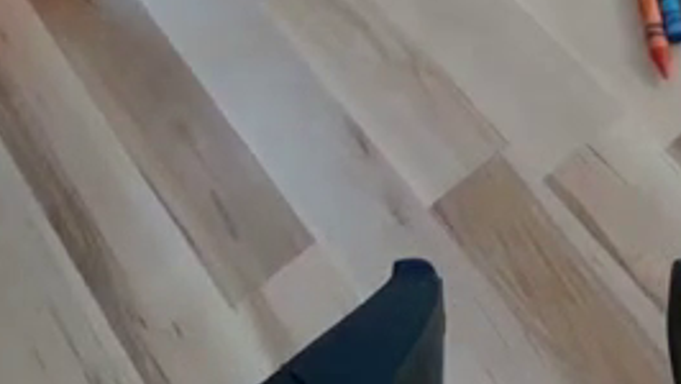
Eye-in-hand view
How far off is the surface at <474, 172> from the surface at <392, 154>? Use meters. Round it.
Straight line: 0.04 m.
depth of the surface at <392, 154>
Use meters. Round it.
0.36 m.
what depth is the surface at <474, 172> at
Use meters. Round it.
I'd say 0.34 m.
